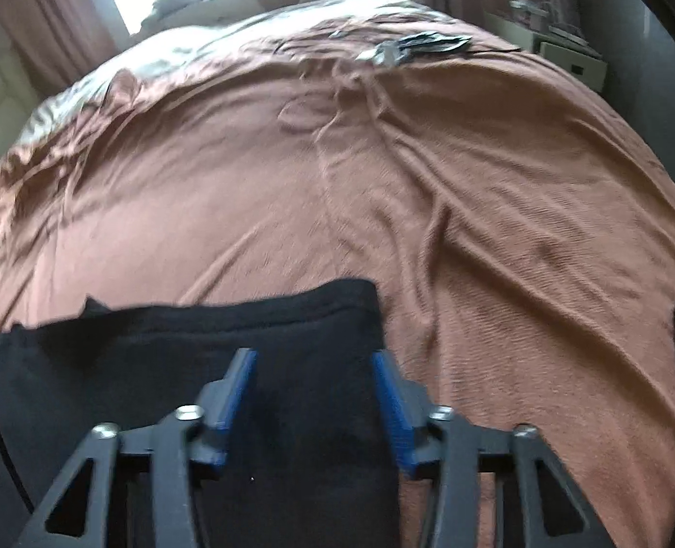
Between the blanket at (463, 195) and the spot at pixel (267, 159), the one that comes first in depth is the blanket at (463, 195).
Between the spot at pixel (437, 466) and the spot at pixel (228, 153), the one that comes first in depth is the spot at pixel (437, 466).
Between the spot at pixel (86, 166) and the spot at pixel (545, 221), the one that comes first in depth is the spot at pixel (545, 221).
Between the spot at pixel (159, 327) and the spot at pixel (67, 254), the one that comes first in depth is the spot at pixel (159, 327).
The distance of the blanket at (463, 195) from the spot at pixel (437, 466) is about 7.3 inches.
